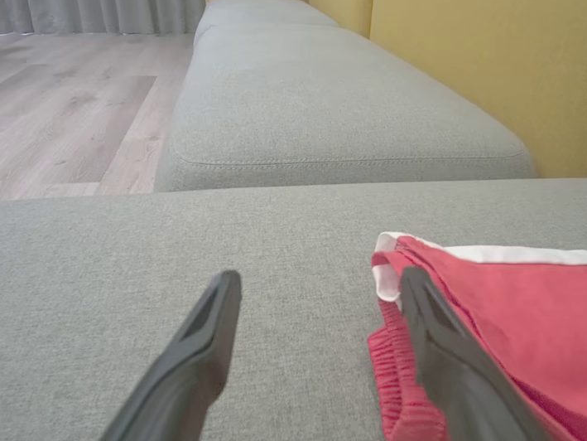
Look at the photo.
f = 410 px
Comparing the surface at (69, 384) and the surface at (56, 299), the smaller distance from the camera belongs to the surface at (69, 384).
Between the surface at (112, 32) and the surface at (267, 293), the one that comes first in depth is the surface at (267, 293).
Checking the surface at (168, 274) against the surface at (532, 128), the one with less depth is the surface at (168, 274).
Measured from the camera, the surface at (318, 406) is 18 cm away.
Between the surface at (56, 299) and the surface at (69, 384), the distance is 7 cm.
The distance separating the surface at (267, 293) and the surface at (168, 274) is roughly 7 cm.
